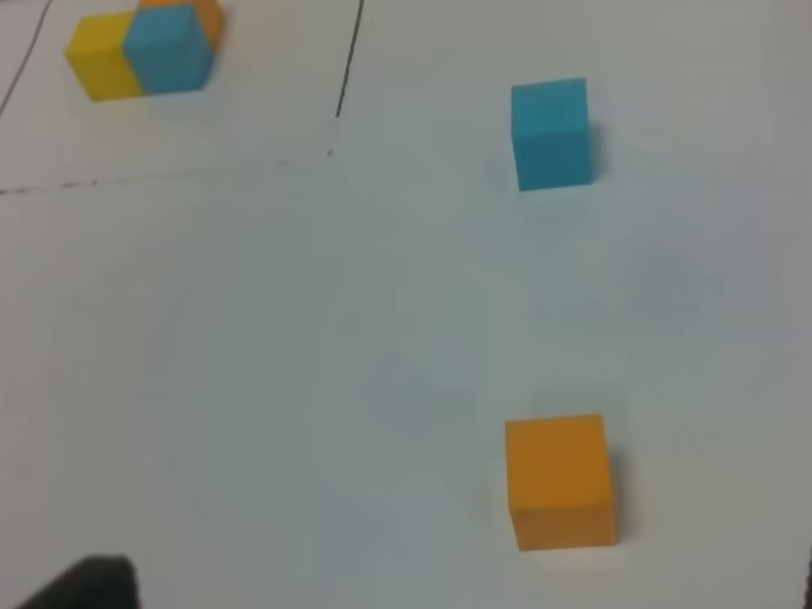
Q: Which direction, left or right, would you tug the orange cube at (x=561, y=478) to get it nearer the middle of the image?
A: Left.
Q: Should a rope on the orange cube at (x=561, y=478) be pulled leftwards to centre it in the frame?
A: Yes.
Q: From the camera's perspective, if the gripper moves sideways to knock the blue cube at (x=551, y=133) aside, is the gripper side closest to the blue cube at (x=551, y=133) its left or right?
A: Right.
